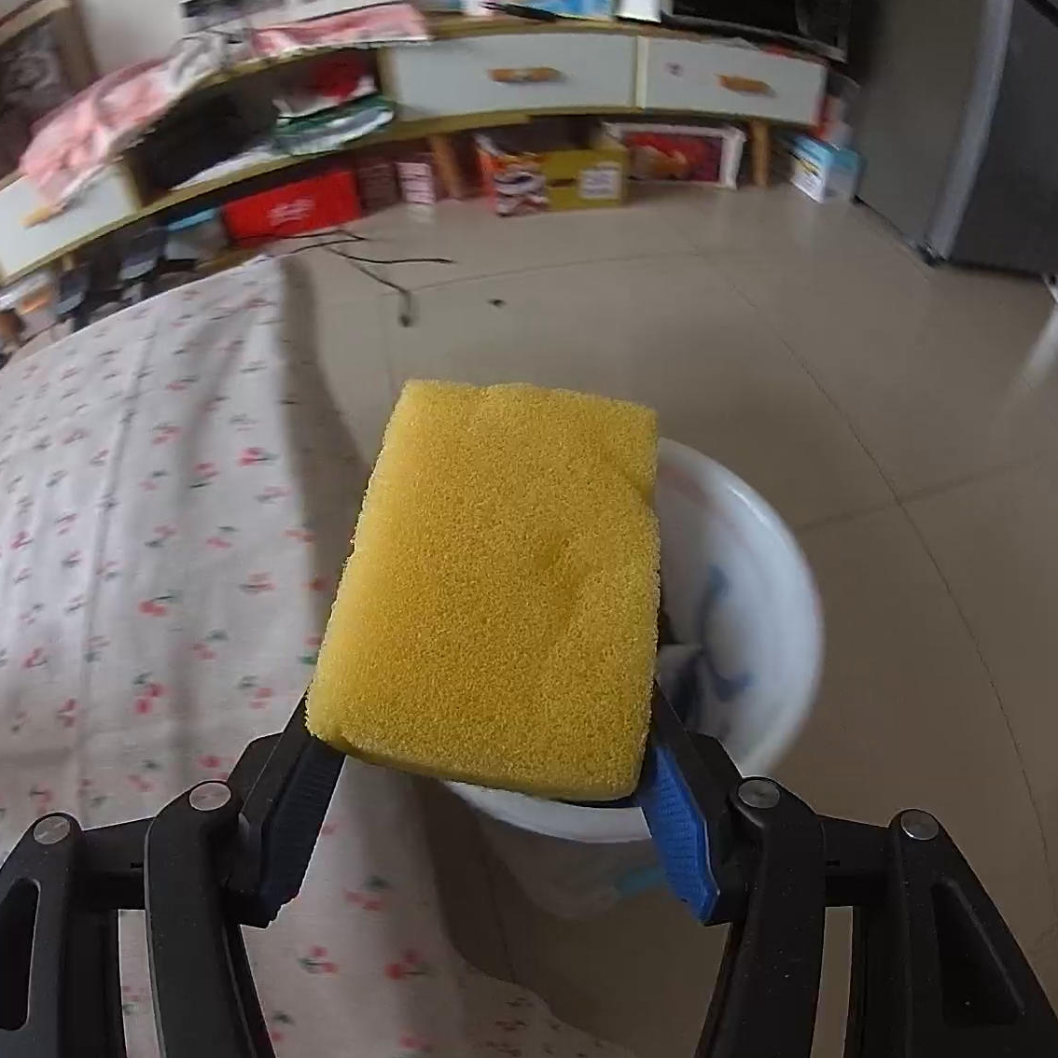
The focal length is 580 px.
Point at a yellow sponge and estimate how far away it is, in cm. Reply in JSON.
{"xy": [489, 646], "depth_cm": 9.5}
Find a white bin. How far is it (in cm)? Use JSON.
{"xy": [738, 582], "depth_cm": 26.9}
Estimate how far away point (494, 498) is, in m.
0.111
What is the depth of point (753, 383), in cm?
71.3
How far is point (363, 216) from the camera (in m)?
1.055
